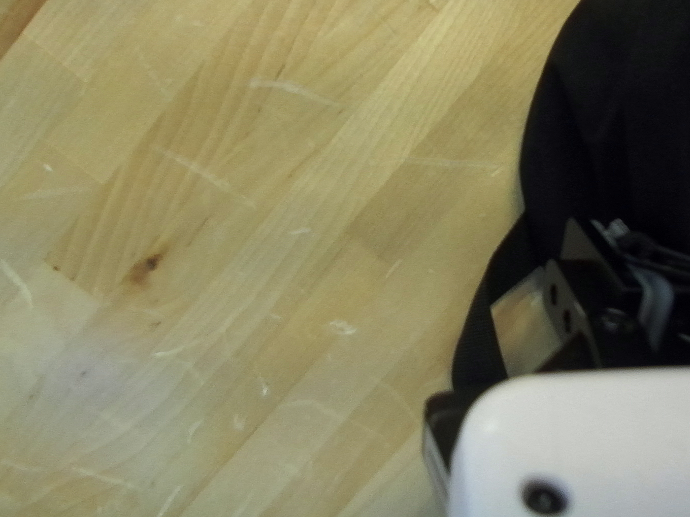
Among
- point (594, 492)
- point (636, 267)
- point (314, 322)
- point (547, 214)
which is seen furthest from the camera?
point (314, 322)

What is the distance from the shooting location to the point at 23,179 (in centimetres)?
21.9

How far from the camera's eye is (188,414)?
23.8 cm

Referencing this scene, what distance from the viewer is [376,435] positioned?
239 millimetres

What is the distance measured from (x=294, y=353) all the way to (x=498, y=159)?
11.9cm

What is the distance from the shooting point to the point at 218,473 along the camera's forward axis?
9.58 inches

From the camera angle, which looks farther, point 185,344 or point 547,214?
point 185,344

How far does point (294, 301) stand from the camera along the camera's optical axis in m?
0.23

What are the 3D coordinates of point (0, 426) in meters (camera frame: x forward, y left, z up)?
(0.240, 0.144, -0.071)

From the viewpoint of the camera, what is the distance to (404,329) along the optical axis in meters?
0.23

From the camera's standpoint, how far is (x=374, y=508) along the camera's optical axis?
24.7 cm

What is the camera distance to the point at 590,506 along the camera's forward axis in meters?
0.06

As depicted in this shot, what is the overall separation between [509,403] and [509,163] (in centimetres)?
15.9

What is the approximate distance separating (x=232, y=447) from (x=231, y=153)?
5.02 inches

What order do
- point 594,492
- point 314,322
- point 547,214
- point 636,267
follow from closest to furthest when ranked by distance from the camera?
point 594,492
point 636,267
point 547,214
point 314,322

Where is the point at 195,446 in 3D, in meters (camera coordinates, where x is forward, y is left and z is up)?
(0.241, 0.065, -0.082)

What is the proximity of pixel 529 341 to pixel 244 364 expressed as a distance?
4.92 inches

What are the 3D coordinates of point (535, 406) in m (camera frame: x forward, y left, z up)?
(0.073, -0.027, -0.021)

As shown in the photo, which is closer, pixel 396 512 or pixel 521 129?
pixel 521 129

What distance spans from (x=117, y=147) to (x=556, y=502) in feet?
0.67

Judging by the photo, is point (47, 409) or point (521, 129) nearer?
point (521, 129)

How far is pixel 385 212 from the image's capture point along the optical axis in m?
0.22

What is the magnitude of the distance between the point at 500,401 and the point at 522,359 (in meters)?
0.17
